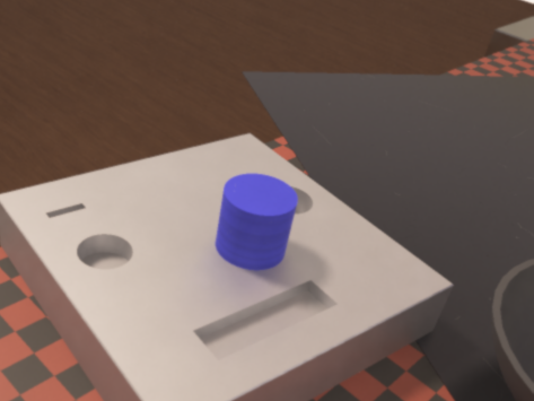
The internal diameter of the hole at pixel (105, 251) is 0.02 meters.
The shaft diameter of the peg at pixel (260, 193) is 0.03 meters.
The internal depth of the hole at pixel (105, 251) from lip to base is 0.01 meters.
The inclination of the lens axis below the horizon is 33 deg.
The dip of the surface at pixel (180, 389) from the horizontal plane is 0 deg.
